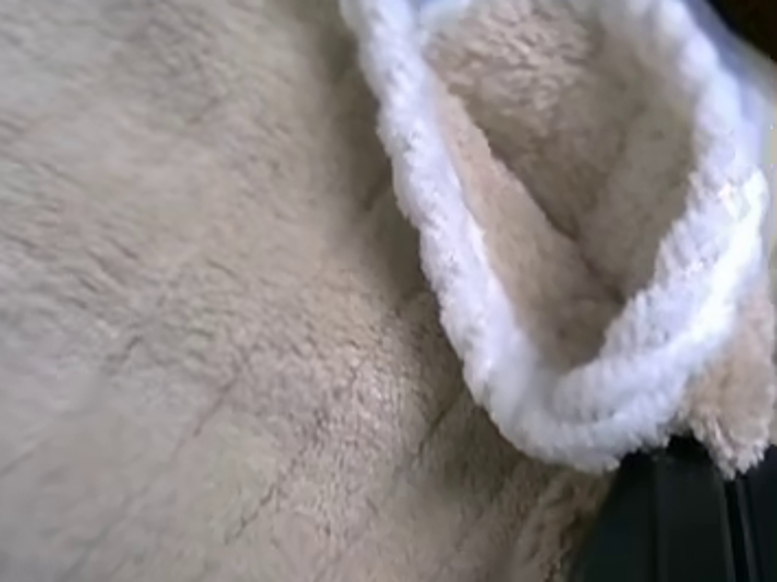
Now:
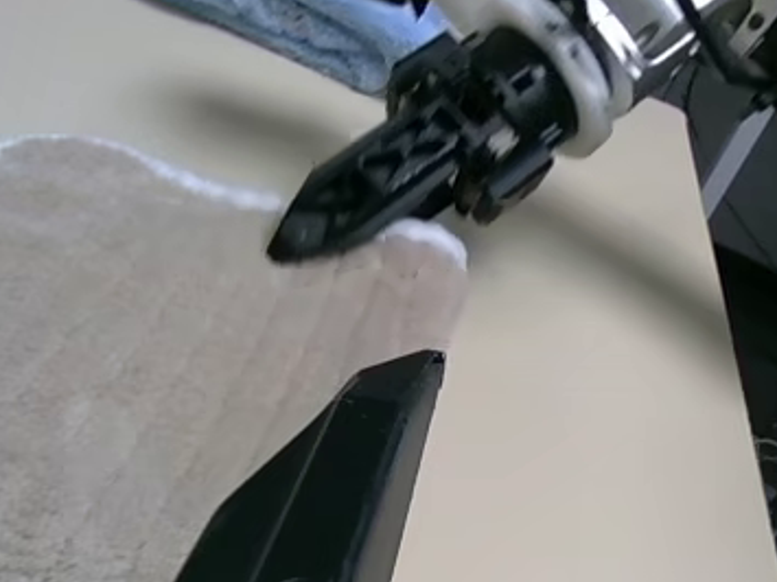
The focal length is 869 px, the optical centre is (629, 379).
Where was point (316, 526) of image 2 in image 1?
on the gripper
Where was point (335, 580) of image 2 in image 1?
on the gripper
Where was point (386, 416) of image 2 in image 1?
on the gripper
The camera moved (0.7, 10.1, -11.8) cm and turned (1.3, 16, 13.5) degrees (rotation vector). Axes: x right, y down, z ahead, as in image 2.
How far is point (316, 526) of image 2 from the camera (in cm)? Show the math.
Match in image 1: it moves with the camera, so can't triangulate
Depth by eye ≈ 8.1 cm
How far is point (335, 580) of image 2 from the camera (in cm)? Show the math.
Match in image 1: it moves with the camera, so can't triangulate
Depth by eye ≈ 7.6 cm
